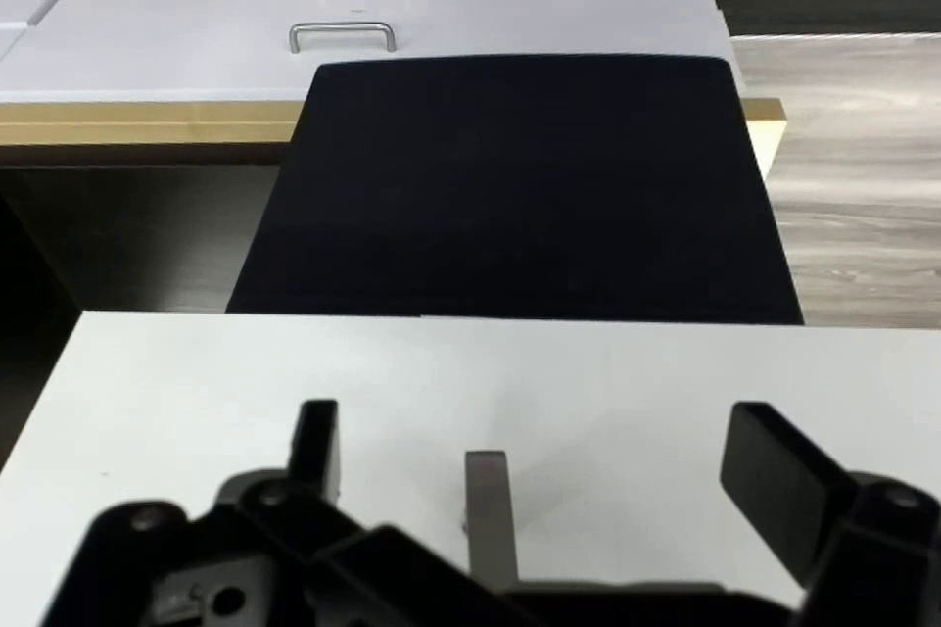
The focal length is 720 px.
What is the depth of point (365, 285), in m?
0.41
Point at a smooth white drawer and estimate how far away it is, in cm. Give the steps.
Pixel: (141, 50)
Edge pixels: (11, 50), (730, 50)
Size in the image = 730 − 11 = 719 px
True size ≈ 74.8 cm
Depth = focal length × true size ÷ size in the image = 720 × 74.8 ÷ 719 = 74.9 cm
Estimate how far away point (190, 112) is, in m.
0.70
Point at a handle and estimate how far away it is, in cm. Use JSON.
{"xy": [298, 30], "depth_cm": 73.1}
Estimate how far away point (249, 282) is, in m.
0.42
